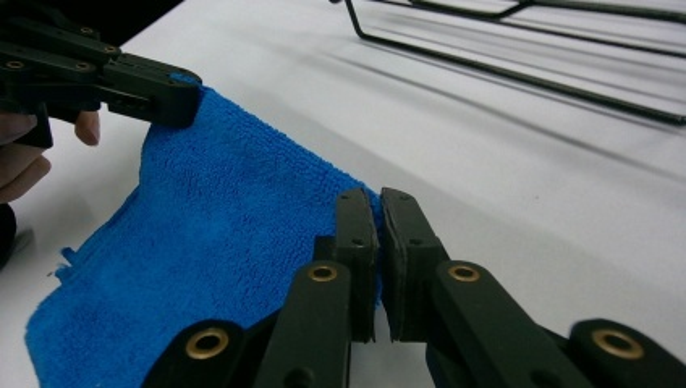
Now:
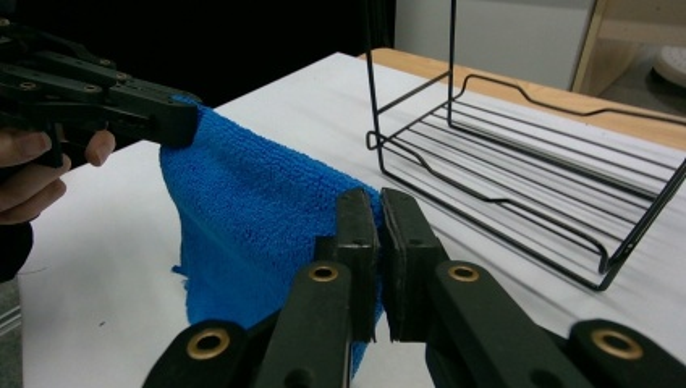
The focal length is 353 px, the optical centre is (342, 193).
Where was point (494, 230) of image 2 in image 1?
[515, 74]
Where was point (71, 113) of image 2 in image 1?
moved
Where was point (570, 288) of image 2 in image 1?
[638, 130]
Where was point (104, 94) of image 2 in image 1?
moved
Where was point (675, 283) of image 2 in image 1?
out of view
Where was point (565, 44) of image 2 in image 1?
out of view
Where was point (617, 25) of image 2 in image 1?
out of view
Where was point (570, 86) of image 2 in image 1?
out of view
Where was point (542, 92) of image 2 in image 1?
out of view
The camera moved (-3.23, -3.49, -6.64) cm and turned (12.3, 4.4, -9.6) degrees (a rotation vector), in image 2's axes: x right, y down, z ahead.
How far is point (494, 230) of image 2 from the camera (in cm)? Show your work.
Same point in image 1: (515, 74)
Lens distortion: small
With the camera's turn undone = (515, 74) rotated by (-12.3, -4.4, 9.6) degrees = (487, 182)
Parallax in y = 182 − 230 = -48 px
Pixels from centre = 182 − 193 = -11 px
Depth = (focal length × move down − pixels from centre × move ahead) / parallax = (353 × (-3.49) − (-11) × (-6.64)) / (-48) = (-1231.97 − 73.04) / (-48) = -1305.01 / (-48) = 27.2 cm
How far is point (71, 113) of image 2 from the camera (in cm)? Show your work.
Same point in image 1: it moved, so can't triangulate
Depth by eye ≈ 16.3 cm
